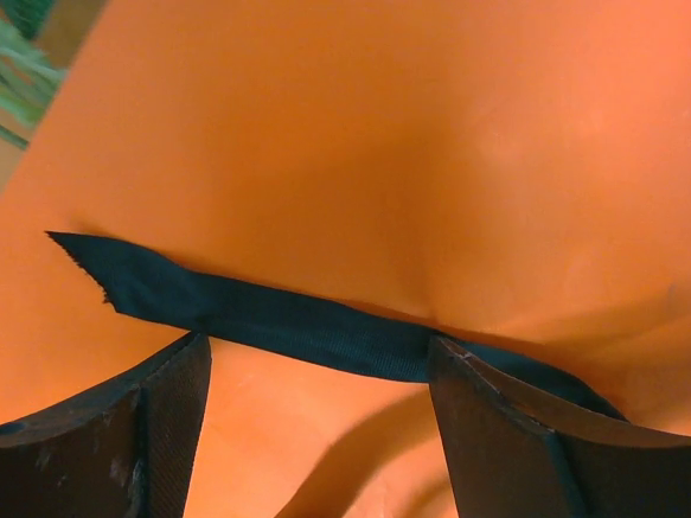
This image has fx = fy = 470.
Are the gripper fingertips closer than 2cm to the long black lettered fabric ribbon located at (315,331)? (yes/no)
Yes.
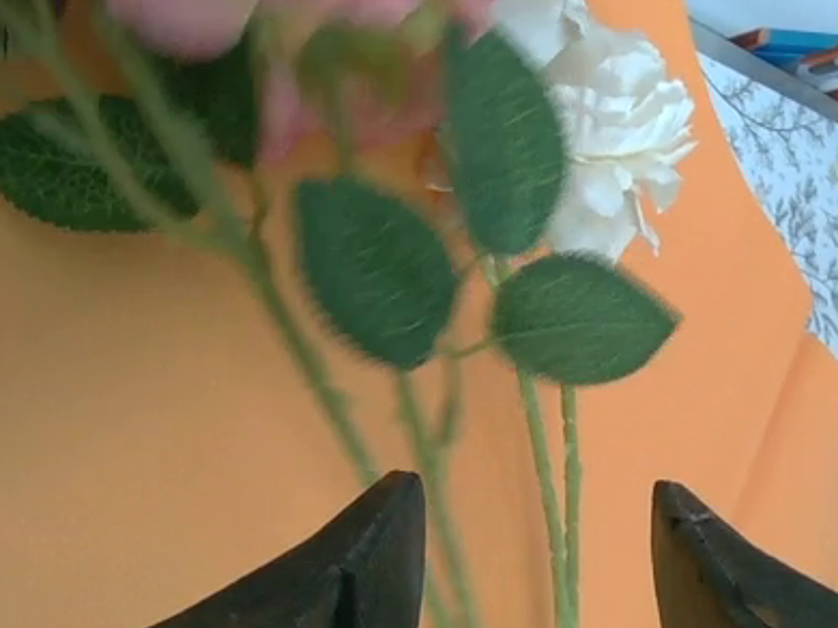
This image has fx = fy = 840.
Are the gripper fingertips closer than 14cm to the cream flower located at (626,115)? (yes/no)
Yes.
